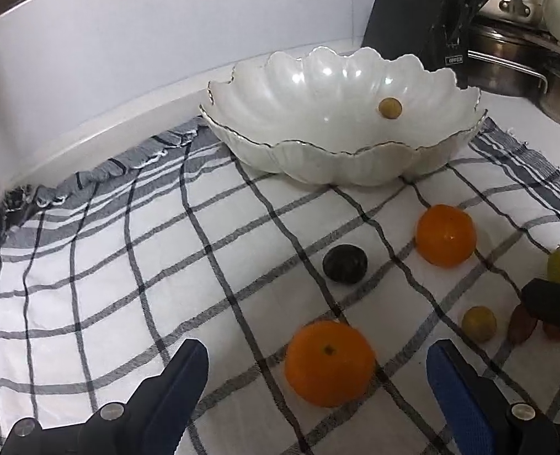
- Nearer to camera: the spot at pixel 256,244, or the bowl at pixel 338,138?
- the spot at pixel 256,244
- Range to the checked cloth at pixel 112,298?
- roughly 23.9 cm
- Compare the spot at pixel 388,263 with the spot at pixel 508,175: which one is closer to the camera?
- the spot at pixel 388,263
